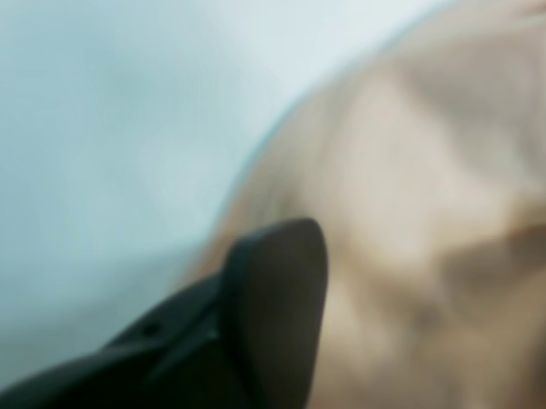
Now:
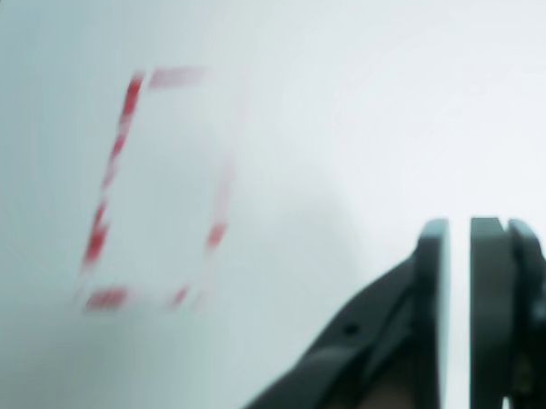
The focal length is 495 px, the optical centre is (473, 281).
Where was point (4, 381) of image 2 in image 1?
out of view
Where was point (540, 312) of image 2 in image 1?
on the gripper
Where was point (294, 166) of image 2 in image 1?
out of view
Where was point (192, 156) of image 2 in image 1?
out of view
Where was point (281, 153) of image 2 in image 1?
out of view
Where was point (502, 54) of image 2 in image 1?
out of view
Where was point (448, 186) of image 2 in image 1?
out of view
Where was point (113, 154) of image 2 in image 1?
out of view
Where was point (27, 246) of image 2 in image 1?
out of view
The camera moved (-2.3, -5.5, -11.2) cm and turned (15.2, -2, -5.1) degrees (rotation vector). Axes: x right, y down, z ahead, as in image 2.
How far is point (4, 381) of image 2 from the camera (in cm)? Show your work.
Same point in image 1: out of view, so can't triangulate
Depth by eye ≈ 26.9 cm
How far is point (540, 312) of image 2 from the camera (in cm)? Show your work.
Same point in image 1: it moves with the camera, so can't triangulate
Depth by eye ≈ 9.0 cm
